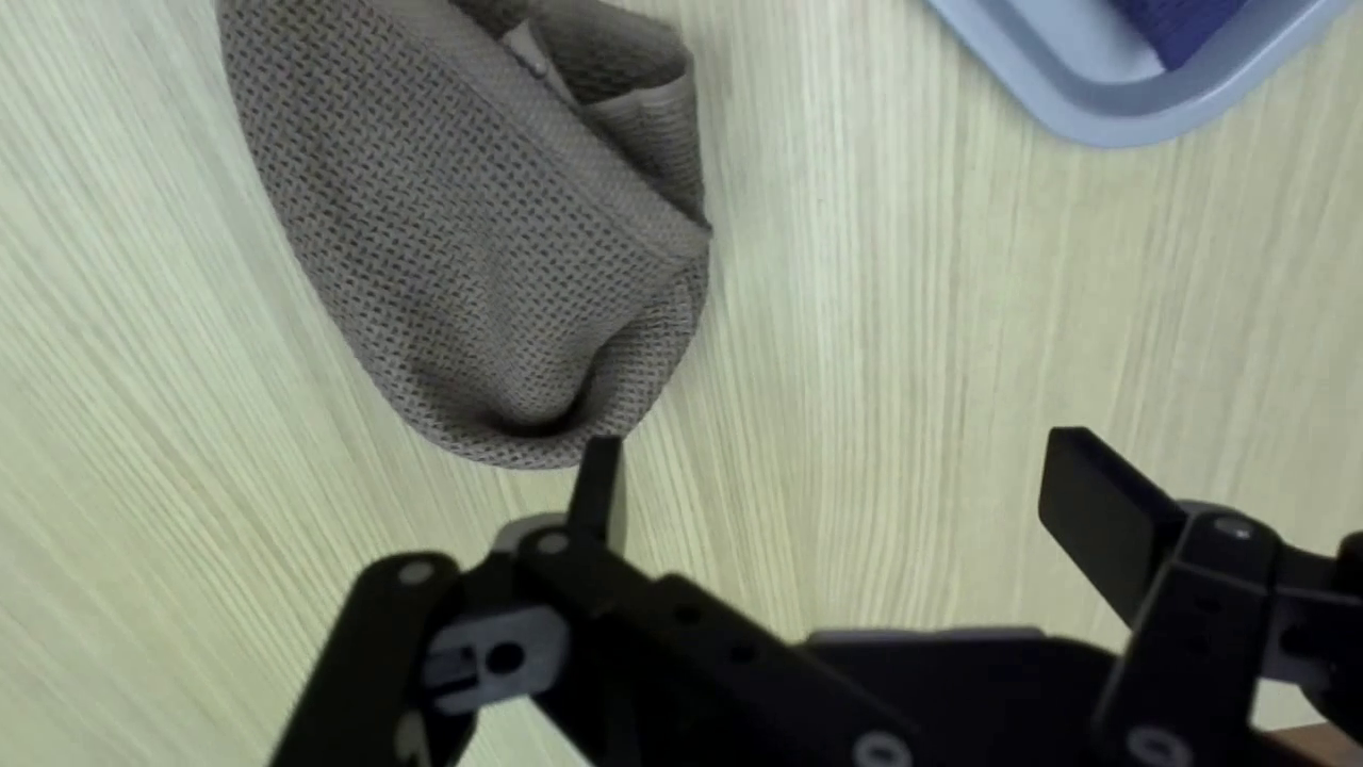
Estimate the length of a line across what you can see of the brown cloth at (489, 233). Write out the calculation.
Physical size ≈ 14.6 cm
Opposite edges: (286, 233), (708, 233)
Apparent size = 708 − 286 = 422 px
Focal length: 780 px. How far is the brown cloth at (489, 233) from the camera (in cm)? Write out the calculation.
Depth = focal length × physical size ÷ apparent size = 780 × 14.6 ÷ 422 = 27.0 cm
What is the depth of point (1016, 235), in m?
0.325
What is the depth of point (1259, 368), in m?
0.367
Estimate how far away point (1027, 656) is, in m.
0.095
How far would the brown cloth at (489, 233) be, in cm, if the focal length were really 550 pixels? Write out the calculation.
Depth = focal length × physical size ÷ apparent size = 550 × 14.6 ÷ 422 = 19.0 cm
